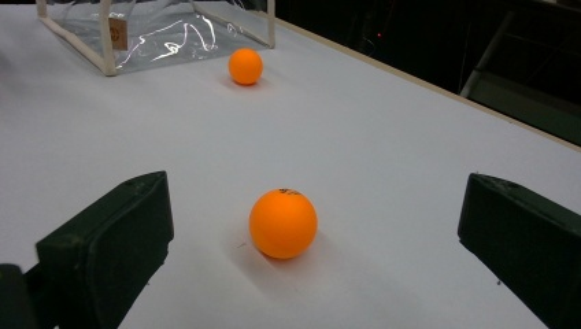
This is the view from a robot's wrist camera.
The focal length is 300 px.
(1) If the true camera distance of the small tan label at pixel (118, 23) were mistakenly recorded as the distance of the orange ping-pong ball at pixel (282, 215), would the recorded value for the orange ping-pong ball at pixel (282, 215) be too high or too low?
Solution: Too high
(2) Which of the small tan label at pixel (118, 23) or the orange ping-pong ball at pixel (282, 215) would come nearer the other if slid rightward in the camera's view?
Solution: The small tan label
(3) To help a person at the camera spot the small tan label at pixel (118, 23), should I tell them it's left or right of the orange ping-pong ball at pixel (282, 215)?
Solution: Left
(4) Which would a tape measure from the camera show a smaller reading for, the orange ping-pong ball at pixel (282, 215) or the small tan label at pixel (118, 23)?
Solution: The orange ping-pong ball
